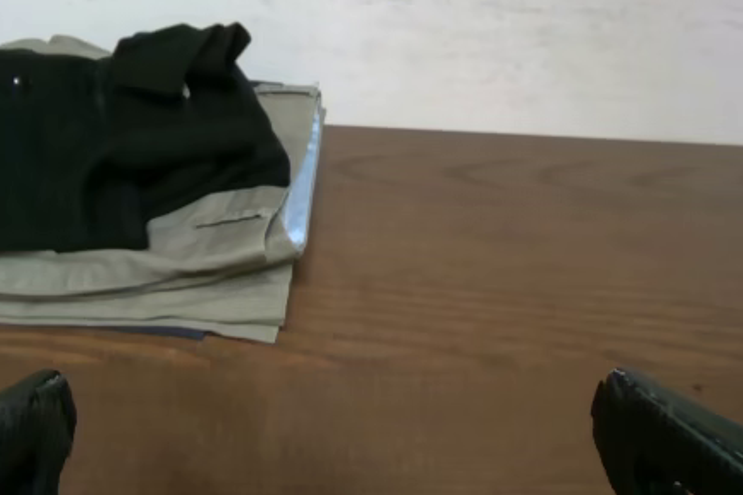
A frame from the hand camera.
[request] Lateral offset, tool tip to the dark fabric at (87, 144) in centimetres? Digits only. Positive means right.
[reply] -15.2
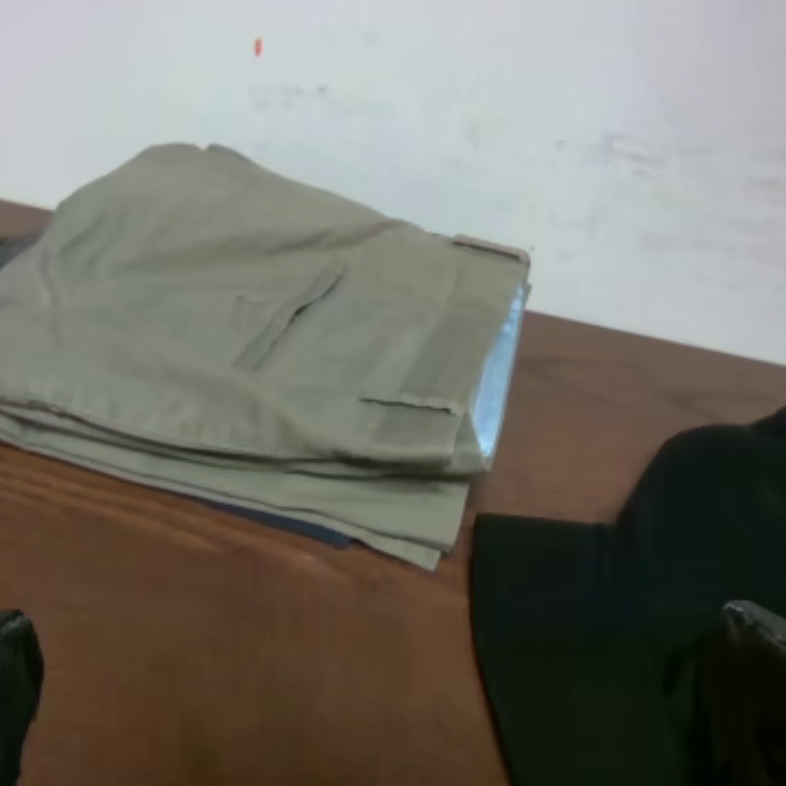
[request] Lateral offset, tool tip to the khaki garment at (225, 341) in centimetres? Digits only. Positive means right.
[reply] -7.7
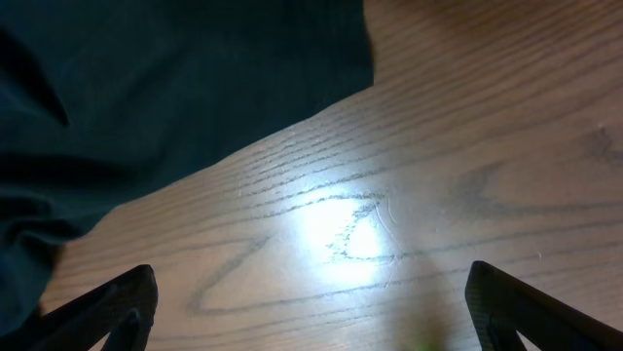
[request] Lateral offset, tool tip to the dark fabric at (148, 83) in centimetres? Digits only. Positive means right.
[reply] -10.2
